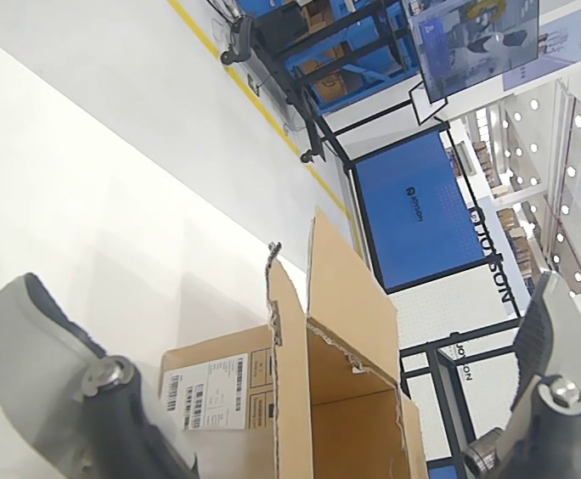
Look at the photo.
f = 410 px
Can you tell how much farther the camera is from point column 354, row 104 than from point column 348, row 9? Answer: Estimated 1.05 meters.
Can you tell how much farther the camera is from point column 397, row 133 than from point column 177, row 250? Answer: Estimated 3.42 meters.
Can you tell how much farther the camera is from point column 422, row 183 than from point column 329, row 4? Answer: Estimated 1.02 meters.
distance from camera to point column 382, row 177? Answer: About 4.00 meters.
